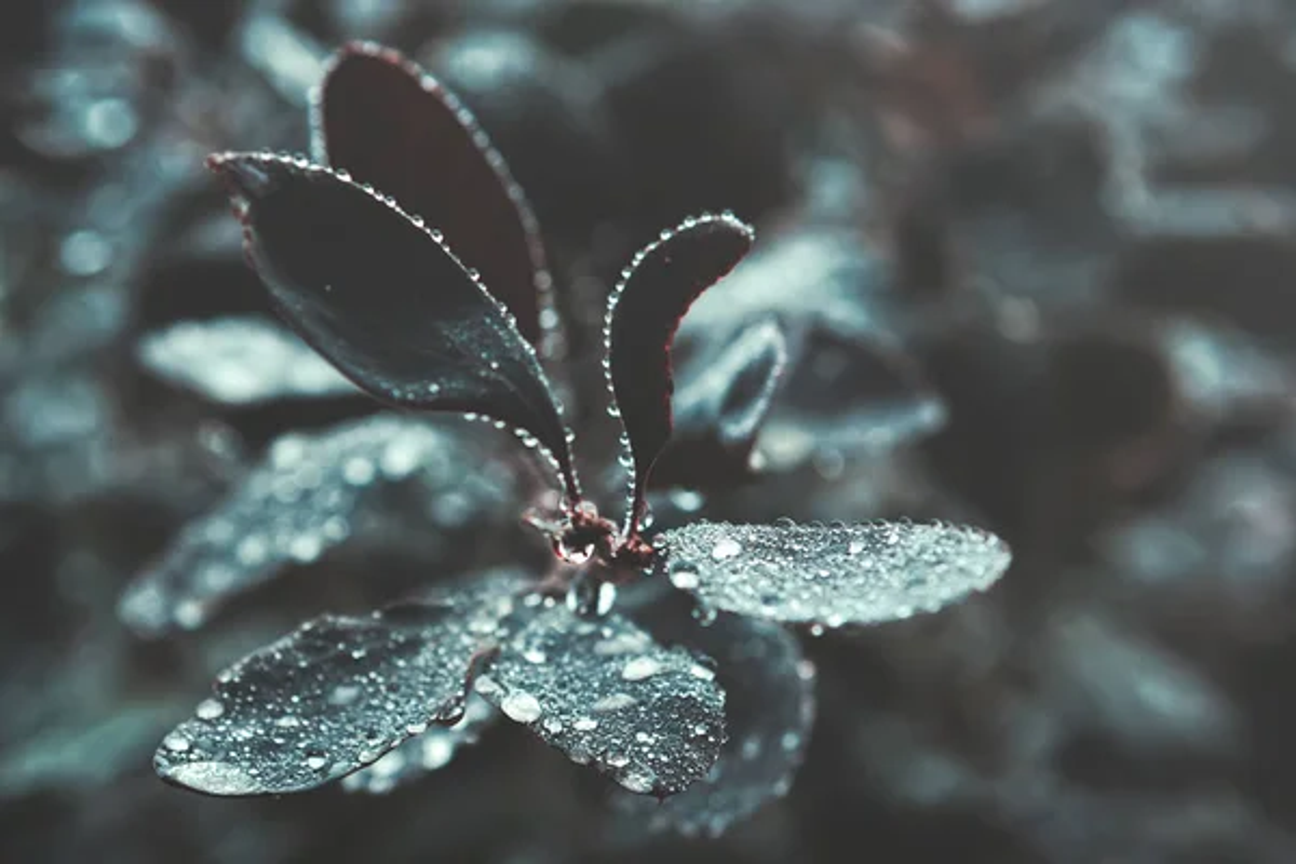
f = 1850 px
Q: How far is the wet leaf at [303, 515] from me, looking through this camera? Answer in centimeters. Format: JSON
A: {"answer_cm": 11.3}
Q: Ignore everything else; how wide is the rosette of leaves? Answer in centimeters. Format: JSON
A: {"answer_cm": 4.3}
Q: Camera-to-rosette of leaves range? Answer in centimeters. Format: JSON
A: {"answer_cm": 9.8}
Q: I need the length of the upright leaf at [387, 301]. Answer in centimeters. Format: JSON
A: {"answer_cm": 2.6}
